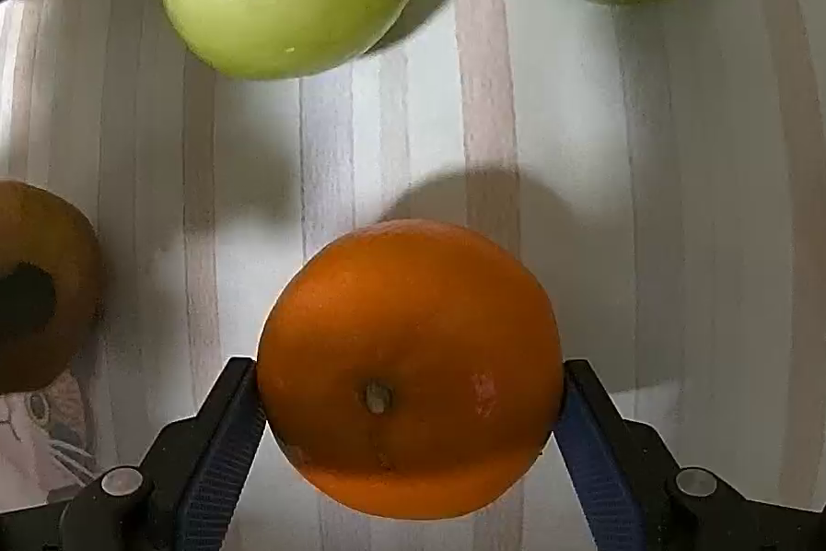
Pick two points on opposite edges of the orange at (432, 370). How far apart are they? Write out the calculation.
Real size ≈ 5.7 cm
Edge pixels: (257, 370), (563, 370)
Size in the image = 563 - 257 = 306 px
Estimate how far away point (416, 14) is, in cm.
14.4
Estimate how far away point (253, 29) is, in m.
0.110
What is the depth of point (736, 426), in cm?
11.9
